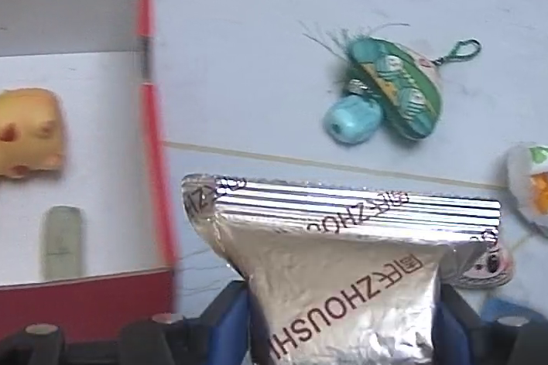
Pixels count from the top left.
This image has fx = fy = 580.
The estimated width of the small light blue bead is 3 centimetres.
The straight-line distance between the small light blue bead seen at (354, 120) and the silver foil packet seen at (341, 270) is 24 centimetres.
From the camera's viewpoint, the closer of the silver foil packet and the small light blue bead is the silver foil packet.
